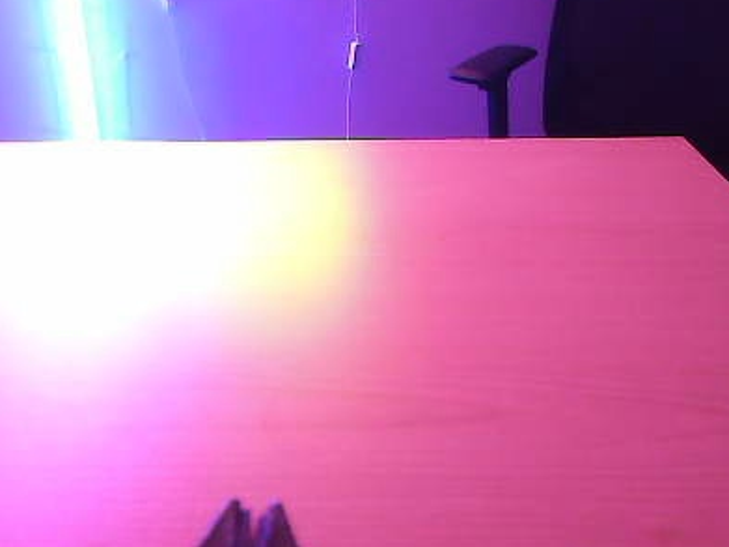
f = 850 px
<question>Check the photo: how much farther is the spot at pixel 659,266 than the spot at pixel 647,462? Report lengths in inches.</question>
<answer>6.0</answer>
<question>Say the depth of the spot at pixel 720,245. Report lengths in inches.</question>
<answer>21.4</answer>
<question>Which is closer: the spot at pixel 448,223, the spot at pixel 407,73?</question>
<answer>spot at pixel 448,223</answer>
